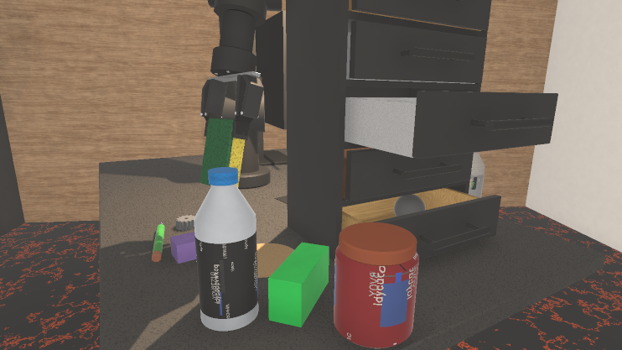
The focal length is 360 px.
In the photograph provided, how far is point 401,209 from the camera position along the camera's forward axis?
63.4cm

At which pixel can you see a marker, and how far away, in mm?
(158, 243), 581 mm

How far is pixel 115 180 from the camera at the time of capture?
100.5 centimetres

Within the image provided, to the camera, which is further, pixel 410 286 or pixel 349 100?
pixel 349 100

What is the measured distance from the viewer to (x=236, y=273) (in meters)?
0.383

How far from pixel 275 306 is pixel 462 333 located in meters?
0.217

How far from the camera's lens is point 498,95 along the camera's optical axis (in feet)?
1.421

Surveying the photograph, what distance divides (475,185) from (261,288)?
48.4 centimetres

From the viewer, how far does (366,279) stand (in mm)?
344

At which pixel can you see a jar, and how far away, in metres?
[375,284], 0.342 metres

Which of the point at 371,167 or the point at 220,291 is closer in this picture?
the point at 220,291

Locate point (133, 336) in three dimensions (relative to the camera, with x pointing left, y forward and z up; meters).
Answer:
(0.184, 0.390, -0.168)

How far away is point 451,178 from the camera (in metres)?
0.618

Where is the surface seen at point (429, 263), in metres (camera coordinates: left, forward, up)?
(-0.181, 0.542, -0.134)

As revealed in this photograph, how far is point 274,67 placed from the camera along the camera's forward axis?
107.5 cm

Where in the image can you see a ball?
(408, 205)

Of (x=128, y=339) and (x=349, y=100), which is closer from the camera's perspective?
(x=128, y=339)

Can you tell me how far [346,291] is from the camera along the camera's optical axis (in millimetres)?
361

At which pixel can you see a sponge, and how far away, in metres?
[221, 148], 0.578 metres

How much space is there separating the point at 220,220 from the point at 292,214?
0.966ft

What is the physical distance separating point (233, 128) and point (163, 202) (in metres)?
0.355
